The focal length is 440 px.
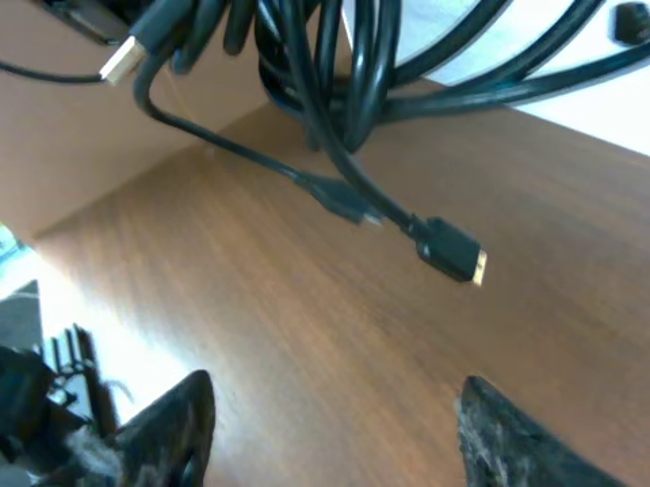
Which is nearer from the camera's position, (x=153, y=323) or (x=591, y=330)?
(x=591, y=330)

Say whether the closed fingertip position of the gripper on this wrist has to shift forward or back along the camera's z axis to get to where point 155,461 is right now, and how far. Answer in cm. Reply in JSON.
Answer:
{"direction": "back", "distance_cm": 3.0}

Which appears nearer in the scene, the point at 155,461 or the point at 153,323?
the point at 155,461

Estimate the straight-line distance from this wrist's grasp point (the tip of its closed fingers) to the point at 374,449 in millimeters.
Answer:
358

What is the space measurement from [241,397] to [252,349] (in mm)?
61

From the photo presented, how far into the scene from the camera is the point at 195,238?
0.727m

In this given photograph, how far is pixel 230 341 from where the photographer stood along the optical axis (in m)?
0.555

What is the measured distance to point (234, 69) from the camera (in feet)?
3.099

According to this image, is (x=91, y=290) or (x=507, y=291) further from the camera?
(x=91, y=290)

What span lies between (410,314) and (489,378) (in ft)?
0.369

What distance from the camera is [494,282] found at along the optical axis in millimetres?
500

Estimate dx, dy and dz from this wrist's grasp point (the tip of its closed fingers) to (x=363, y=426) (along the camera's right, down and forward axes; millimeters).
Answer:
(35, 146, 335)

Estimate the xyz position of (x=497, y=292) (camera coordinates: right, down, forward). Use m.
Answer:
(0.195, 0.056, 0.489)

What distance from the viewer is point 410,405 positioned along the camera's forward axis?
0.431 m

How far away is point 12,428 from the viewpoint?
0.382 metres

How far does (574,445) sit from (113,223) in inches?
31.52

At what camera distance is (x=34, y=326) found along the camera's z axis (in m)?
2.100

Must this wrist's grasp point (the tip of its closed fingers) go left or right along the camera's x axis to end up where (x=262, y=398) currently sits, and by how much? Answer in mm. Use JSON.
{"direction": "left", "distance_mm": 72}

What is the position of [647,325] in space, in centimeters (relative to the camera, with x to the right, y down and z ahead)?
(31.5, 8.0, 41.3)

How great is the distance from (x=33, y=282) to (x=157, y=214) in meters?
2.027

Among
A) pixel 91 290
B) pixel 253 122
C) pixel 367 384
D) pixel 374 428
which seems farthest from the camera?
pixel 253 122

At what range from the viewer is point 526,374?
1.370 feet

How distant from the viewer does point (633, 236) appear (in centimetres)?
48.6

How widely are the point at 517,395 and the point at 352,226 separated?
1.045 feet

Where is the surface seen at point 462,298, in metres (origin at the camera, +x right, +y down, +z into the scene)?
(0.158, 0.063, 0.498)

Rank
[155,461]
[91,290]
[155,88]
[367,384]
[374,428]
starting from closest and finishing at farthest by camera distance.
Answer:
[155,461]
[374,428]
[367,384]
[91,290]
[155,88]

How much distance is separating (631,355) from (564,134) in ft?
1.202
